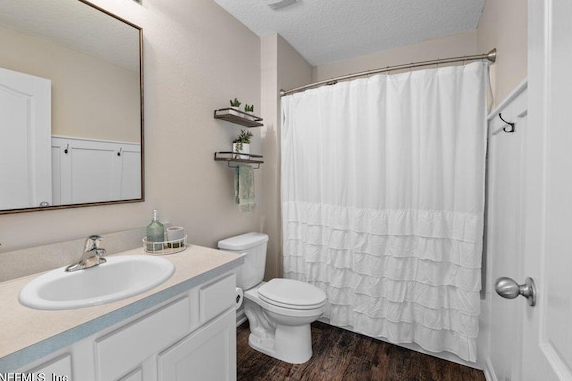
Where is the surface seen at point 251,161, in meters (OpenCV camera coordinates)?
(-0.27, -0.22, 2.11)

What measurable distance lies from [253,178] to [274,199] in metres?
0.37

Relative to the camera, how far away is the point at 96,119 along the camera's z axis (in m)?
1.29

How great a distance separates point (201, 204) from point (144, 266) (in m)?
0.69

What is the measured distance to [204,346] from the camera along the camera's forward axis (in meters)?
1.16

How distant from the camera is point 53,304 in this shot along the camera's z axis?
0.81m

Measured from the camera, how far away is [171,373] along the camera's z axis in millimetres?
1005

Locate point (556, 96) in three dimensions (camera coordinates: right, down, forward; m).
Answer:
(0.54, -0.19, 0.58)

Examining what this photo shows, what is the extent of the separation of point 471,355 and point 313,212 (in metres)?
1.34

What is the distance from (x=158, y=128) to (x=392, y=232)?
166cm

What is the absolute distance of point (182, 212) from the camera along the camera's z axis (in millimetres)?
1745

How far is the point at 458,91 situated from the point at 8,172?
7.69 feet

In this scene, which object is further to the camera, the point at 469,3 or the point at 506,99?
the point at 469,3

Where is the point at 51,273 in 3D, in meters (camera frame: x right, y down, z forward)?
(-0.91, 0.32, 1.05)

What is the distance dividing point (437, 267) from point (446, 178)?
22.9 inches

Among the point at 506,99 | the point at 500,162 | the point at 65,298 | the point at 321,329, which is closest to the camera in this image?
the point at 65,298

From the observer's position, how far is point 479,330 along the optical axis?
1838 millimetres

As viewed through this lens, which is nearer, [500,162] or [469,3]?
[500,162]

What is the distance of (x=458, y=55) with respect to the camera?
243cm

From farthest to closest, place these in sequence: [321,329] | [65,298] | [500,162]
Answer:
[321,329], [500,162], [65,298]

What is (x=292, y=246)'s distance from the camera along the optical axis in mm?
2392

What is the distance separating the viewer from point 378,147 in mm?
2003

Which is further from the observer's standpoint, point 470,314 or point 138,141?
point 470,314
